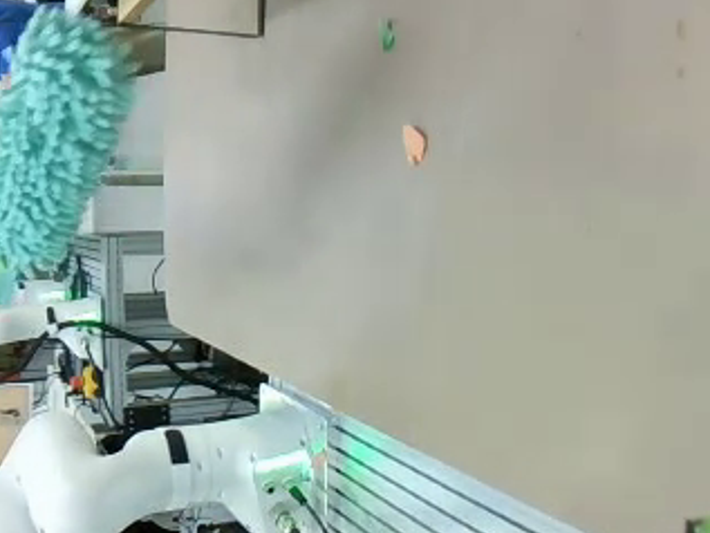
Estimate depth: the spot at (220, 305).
The estimated depth of the spot at (220, 305) from the camera is 1.017 metres.

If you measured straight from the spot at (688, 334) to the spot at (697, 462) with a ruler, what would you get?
As the crow flies, the spot at (688, 334) to the spot at (697, 462) is 0.066 metres.

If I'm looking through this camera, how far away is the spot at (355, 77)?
The spot at (355, 77) is at a depth of 0.688 metres.

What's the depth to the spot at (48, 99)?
Along the camera's viewing axis, the spot at (48, 99) is 0.534 metres out.

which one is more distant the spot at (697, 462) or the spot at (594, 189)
Looking at the spot at (697, 462) and the spot at (594, 189), the one further back is the spot at (594, 189).

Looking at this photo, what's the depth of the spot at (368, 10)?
Measured from the camera, the spot at (368, 10) is 0.663 metres away.

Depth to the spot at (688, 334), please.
The scene depth at the spot at (688, 334) is 0.393 metres.

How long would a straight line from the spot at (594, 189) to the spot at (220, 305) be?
The actual distance between the spot at (594, 189) and the spot at (220, 305) is close to 0.651 metres.

